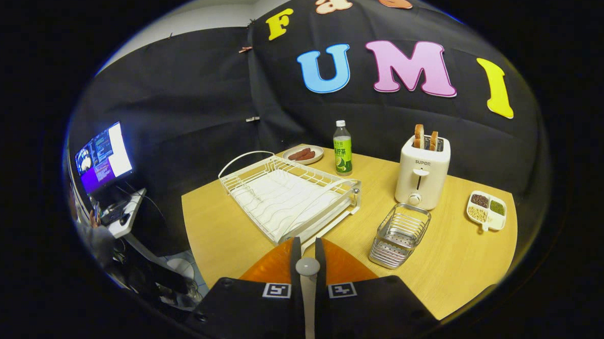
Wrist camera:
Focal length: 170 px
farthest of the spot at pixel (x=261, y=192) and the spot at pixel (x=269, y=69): spot at pixel (x=269, y=69)
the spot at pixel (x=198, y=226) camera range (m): 0.44
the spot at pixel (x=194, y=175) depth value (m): 0.95
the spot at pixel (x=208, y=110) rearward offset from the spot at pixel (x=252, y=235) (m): 0.51
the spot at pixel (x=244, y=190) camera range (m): 0.59
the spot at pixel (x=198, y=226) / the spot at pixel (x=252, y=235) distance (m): 0.23
